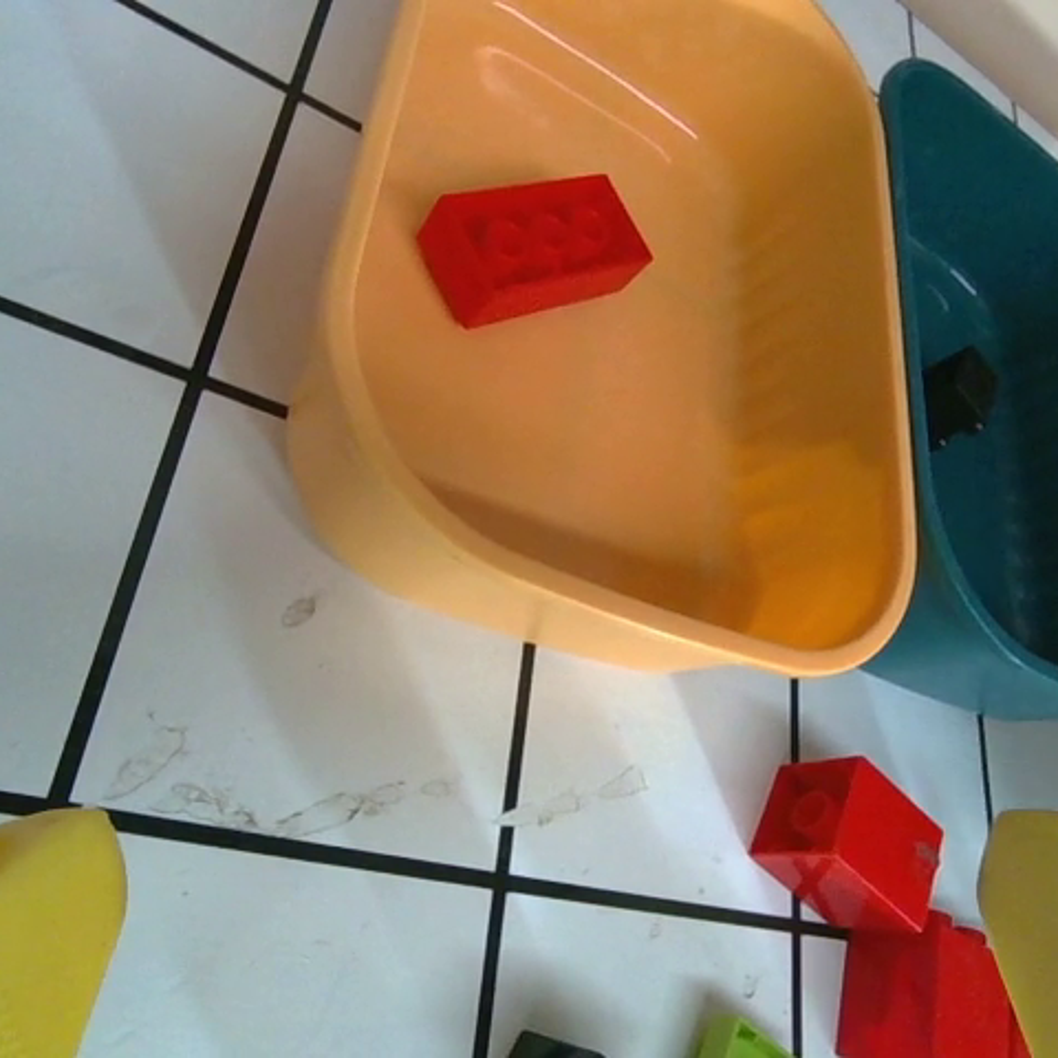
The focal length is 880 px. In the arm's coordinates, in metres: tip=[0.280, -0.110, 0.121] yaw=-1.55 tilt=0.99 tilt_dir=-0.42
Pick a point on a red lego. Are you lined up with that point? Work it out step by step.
Red lego: pixel (532, 247)
Spot straight below the gripper: (250, 871)
Error right in the picture ≈ 0.050 m
Error up in the picture ≈ 0.166 m
Picture right, in the arm's axes = (cos(yaw), sin(yaw)) = (cos(-1.55), sin(-1.55)) = (0.021, -1.000)
Picture up, in the arm's axes = (-sin(yaw), cos(yaw)) = (1.000, 0.021)
Move = error right * picture right + error up * picture up = 0.050 * (0.021, -1.000) + 0.166 * (1.000, 0.021) = (0.167, -0.047) m
Target = tip + move = (0.280, -0.110) + (0.167, -0.047) = (0.447, -0.157) m
Length of the move = sqrt(0.167^2 + (-0.047)^2) = 0.173 m
Lined up (within 0.02 m)? 0.173 >= 0.02, so no
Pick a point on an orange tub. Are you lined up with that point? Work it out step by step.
Orange tub: pixel (655, 474)
Spot straight below the gripper: (250, 871)
Error right in the picture ≈ 0.108 m
Error up in the picture ≈ 0.118 m
Picture right, in the arm's axes = (cos(yaw), sin(yaw)) = (cos(-1.55), sin(-1.55)) = (0.021, -1.000)
Picture up, in the arm's axes = (-sin(yaw), cos(yaw)) = (1.000, 0.021)
Move = error right * picture right + error up * picture up = 0.108 * (0.021, -1.000) + 0.118 * (1.000, 0.021) = (0.120, -0.106) m
Target = tip + move = (0.280, -0.110) + (0.120, -0.106) = (0.400, -0.216) m
Length of the move = sqrt(0.120^2 + (-0.106)^2) = 0.160 m
Lined up (within 0.02 m)? 0.160 >= 0.02, so no
